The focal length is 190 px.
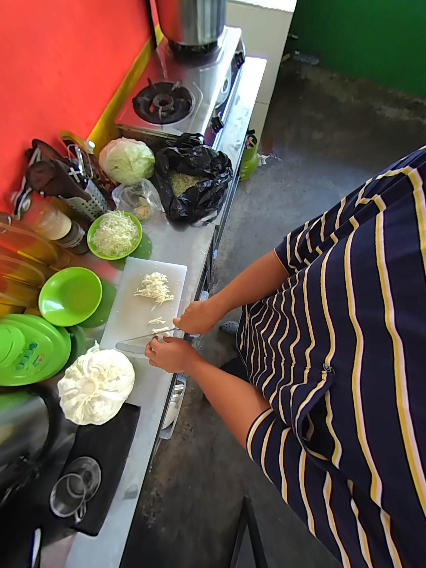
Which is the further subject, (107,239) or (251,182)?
(251,182)

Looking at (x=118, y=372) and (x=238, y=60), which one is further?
(x=238, y=60)

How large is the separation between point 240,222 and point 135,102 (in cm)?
102.3

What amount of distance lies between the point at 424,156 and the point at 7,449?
0.88m

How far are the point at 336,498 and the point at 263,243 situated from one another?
4.735ft

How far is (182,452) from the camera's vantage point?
1114mm

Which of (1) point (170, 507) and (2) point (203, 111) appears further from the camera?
(1) point (170, 507)

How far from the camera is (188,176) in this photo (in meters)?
0.69

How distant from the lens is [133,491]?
470mm

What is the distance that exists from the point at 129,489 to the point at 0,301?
571 mm

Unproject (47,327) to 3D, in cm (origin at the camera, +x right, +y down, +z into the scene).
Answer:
(-45.0, 11.8, 50.9)

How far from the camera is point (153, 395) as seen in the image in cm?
53.7

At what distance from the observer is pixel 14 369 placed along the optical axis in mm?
459

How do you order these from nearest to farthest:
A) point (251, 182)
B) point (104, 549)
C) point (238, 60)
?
point (104, 549)
point (238, 60)
point (251, 182)

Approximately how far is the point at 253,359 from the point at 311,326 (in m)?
0.19

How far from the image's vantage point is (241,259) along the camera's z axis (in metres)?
1.46

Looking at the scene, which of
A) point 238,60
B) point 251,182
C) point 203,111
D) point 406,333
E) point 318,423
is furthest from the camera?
point 251,182

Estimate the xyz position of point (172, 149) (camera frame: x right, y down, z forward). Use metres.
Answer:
(-0.130, -0.432, 0.599)

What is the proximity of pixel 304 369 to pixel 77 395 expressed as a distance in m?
0.51

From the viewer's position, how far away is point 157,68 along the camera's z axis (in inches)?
31.11

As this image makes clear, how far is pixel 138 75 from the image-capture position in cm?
74.9

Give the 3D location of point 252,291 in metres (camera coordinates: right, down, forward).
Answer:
(0.088, 0.016, 0.419)

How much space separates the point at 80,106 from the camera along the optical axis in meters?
0.59
